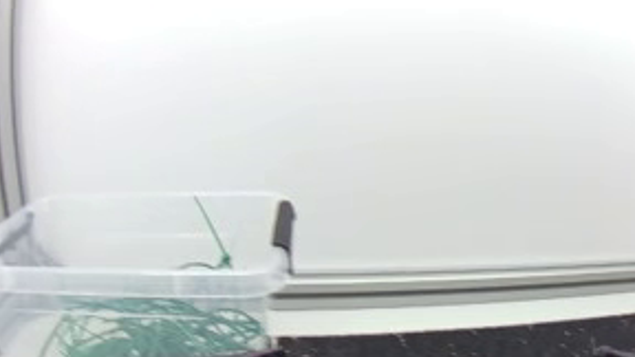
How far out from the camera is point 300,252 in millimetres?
648

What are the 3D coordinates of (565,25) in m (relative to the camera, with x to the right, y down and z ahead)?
(0.312, -0.209, 0.575)

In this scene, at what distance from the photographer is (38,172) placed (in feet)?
2.001

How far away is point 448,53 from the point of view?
58.6cm

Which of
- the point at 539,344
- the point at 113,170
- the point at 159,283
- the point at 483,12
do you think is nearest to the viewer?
the point at 159,283

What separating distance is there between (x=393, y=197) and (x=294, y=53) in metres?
0.219

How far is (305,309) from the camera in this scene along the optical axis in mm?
615

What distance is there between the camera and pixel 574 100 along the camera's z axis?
1.975 feet

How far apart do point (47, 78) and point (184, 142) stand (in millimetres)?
213

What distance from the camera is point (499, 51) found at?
0.585 m

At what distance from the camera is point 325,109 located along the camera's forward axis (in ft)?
1.974

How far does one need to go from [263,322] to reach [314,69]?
1.125ft

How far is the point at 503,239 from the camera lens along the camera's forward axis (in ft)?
2.135

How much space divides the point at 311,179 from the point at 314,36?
175 mm

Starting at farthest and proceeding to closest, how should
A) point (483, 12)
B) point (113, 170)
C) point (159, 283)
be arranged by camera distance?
point (113, 170)
point (483, 12)
point (159, 283)

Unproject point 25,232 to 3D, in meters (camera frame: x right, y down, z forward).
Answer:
(-0.301, 0.044, 0.444)

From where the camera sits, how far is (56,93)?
0.585 metres

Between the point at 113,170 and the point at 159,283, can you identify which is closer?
the point at 159,283

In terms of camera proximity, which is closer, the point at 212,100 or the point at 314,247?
the point at 212,100

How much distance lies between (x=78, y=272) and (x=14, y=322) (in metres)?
0.099

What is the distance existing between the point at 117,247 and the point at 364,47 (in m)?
0.356

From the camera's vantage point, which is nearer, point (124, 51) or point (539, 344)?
point (539, 344)

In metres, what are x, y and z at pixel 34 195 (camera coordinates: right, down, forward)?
(-0.398, 0.012, 0.616)
